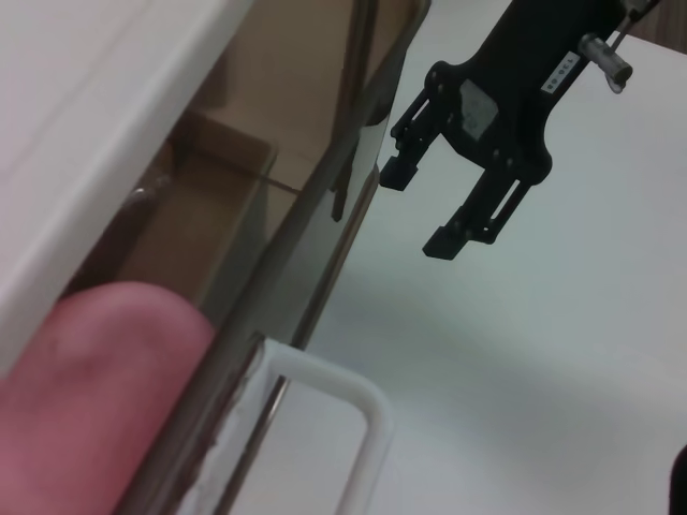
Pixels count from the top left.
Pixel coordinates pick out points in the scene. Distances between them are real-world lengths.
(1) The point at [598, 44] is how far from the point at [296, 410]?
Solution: 25.0 centimetres
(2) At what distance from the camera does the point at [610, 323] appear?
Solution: 42.7 centimetres
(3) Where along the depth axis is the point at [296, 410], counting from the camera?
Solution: 38.2 centimetres
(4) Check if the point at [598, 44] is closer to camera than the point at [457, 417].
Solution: Yes
